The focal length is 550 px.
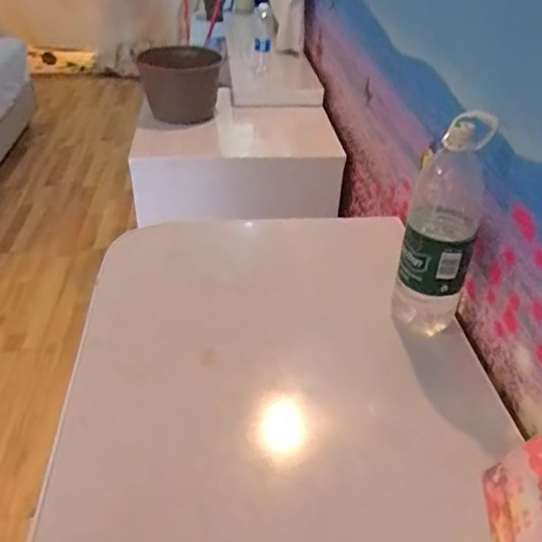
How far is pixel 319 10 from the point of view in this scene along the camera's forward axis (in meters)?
1.321

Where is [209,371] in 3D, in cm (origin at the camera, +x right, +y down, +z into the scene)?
(-7.8, 12.7, 69.3)

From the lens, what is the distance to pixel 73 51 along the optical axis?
229.2 cm

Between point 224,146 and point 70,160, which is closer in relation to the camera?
point 224,146

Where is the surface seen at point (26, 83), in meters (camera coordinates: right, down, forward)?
(-0.823, -0.631, 1.838)

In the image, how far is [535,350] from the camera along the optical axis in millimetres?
630

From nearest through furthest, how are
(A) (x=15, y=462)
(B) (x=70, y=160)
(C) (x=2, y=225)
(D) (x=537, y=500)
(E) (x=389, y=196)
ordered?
1. (D) (x=537, y=500)
2. (E) (x=389, y=196)
3. (A) (x=15, y=462)
4. (C) (x=2, y=225)
5. (B) (x=70, y=160)

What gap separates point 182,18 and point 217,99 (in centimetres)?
75.1

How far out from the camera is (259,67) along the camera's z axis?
1340 millimetres

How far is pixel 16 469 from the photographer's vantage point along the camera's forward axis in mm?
1203

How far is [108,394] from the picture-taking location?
66.3cm

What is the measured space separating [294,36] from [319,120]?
0.226 m

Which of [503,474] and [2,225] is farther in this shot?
[2,225]

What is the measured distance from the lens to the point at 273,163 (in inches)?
49.30

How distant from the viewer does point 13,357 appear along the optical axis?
141.7 centimetres

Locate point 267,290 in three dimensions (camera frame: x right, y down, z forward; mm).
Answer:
(-5, 29, 823)

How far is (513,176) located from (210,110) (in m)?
0.838

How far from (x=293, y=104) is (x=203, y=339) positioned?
0.895 meters

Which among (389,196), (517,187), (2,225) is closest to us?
(517,187)

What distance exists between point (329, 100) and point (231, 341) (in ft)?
2.520

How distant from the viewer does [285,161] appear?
4.081 feet

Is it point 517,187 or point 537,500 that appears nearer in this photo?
point 537,500

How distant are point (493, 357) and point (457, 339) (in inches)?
2.04
